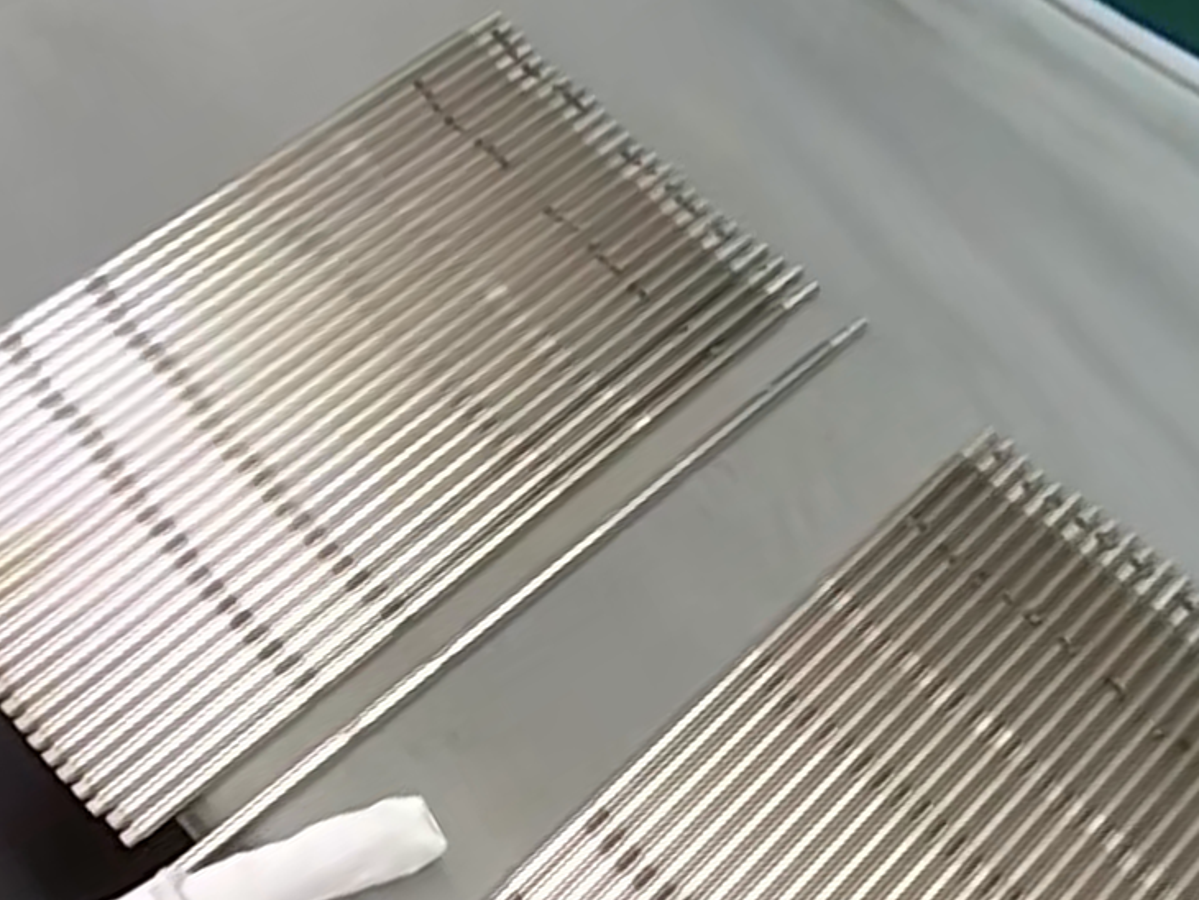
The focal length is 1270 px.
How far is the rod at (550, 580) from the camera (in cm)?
35.1
